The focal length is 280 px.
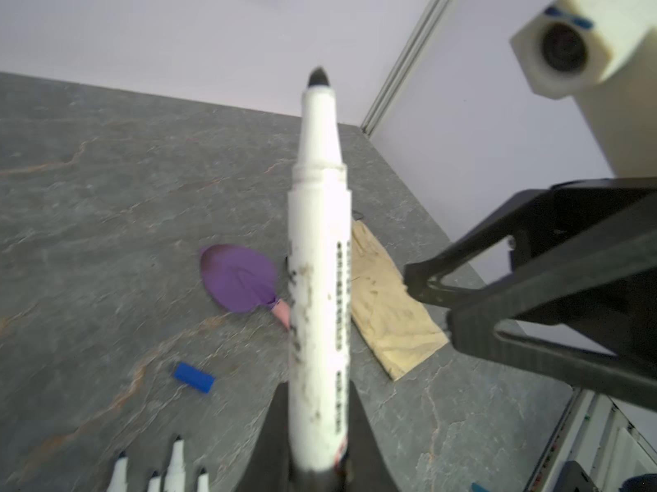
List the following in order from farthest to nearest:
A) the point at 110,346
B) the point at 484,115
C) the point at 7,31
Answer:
the point at 484,115 → the point at 7,31 → the point at 110,346

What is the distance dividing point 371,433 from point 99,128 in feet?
1.578

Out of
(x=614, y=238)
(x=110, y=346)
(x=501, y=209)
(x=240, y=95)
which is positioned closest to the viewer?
(x=614, y=238)

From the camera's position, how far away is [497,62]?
0.584 meters

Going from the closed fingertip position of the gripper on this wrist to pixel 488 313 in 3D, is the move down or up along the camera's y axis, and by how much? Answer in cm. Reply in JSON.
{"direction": "up", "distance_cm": 2.8}

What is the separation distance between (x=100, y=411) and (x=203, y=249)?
172mm

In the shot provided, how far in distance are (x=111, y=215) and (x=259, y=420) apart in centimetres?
26.2

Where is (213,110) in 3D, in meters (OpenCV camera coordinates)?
(-0.219, -0.242, 0.509)

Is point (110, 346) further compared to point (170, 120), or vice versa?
point (170, 120)

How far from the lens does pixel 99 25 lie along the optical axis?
371 millimetres

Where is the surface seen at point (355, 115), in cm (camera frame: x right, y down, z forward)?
(7.4, -33.7, 77.1)

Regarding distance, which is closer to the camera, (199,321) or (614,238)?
(614,238)

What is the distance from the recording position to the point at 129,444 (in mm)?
202

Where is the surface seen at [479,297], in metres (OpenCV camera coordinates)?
(0.053, 0.017, 0.103)

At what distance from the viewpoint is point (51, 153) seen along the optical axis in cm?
30.7

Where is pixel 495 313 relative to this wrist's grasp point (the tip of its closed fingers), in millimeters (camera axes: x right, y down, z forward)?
(65, -28, 7)

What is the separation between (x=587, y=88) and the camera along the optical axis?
0.112 metres

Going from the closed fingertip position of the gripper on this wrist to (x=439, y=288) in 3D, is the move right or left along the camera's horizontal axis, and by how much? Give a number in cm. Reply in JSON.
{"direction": "right", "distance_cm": 6.5}

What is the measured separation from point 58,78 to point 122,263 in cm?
32.5

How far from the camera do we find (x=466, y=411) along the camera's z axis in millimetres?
372

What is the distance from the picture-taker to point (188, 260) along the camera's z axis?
12.23 inches

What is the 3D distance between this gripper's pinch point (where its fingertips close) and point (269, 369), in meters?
0.209

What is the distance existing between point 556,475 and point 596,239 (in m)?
0.448

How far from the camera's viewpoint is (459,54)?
63.4 centimetres

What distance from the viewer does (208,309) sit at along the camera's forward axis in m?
0.289

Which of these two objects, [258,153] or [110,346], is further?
[258,153]

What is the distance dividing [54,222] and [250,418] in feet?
0.892
